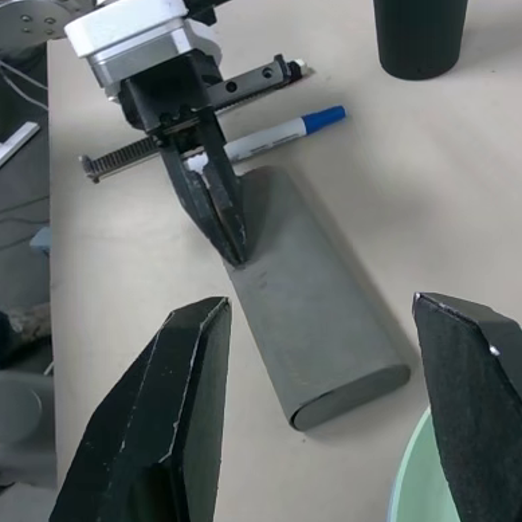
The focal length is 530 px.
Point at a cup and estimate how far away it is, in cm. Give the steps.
Location: (422, 3)
Endpoints: (375, 8), (466, 8)
Size in the image = 466 - 375 = 91 px
Real size ≈ 6.0 cm
Distance from the camera = focal length · real size / size in the image = 530 · 6.0 / 91 = 34.9 cm
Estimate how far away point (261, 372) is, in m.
0.271
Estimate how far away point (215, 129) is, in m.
0.280
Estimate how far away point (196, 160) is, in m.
0.284
